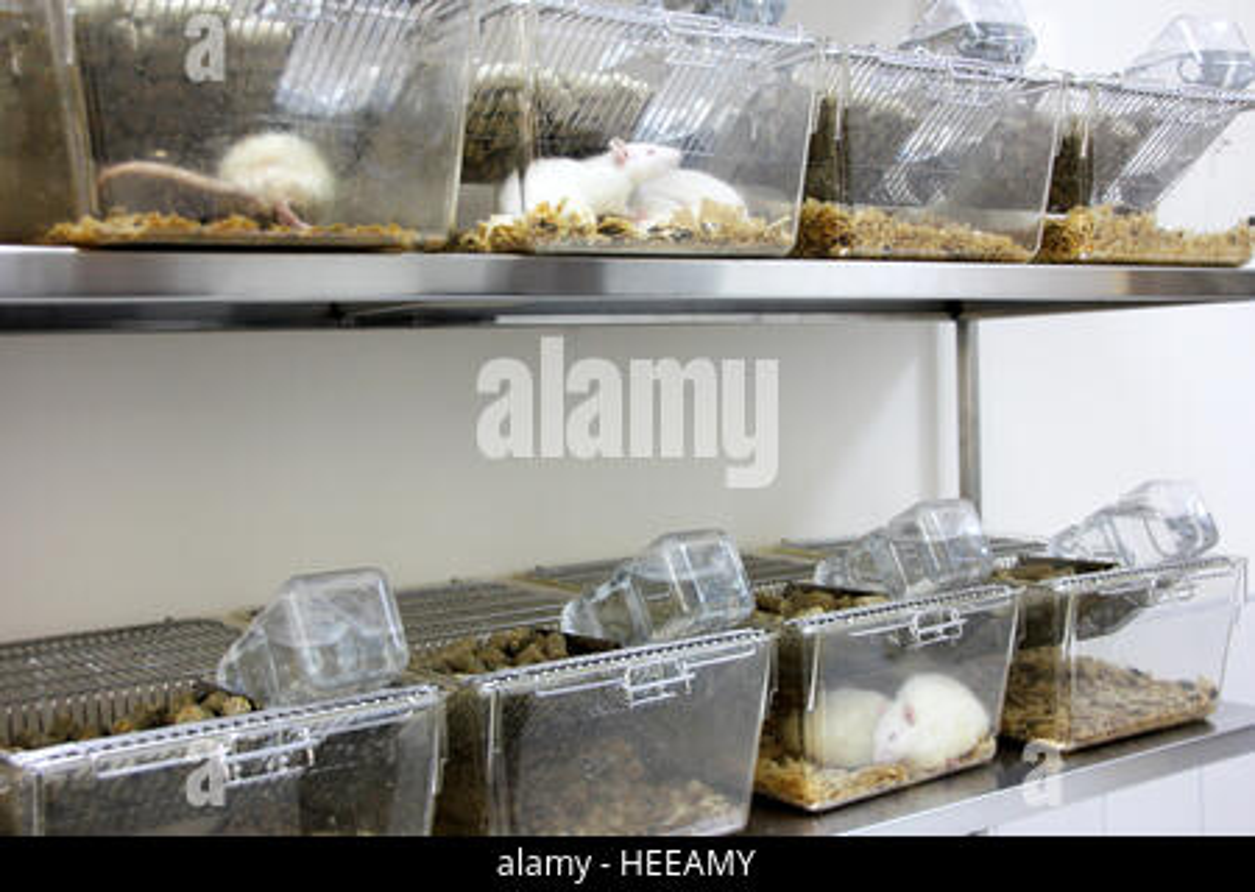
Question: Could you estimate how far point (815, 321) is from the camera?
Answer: approx. 2.52 m

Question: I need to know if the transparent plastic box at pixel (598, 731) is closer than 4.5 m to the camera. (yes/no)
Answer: yes

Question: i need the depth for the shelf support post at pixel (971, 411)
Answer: approx. 2.71 m

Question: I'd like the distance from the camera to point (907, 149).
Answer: approx. 2.06 m

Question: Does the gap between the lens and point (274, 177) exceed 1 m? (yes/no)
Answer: yes

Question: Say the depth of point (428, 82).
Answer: approx. 1.73 m

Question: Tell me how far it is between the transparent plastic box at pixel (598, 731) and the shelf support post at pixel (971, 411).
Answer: approx. 1.06 m

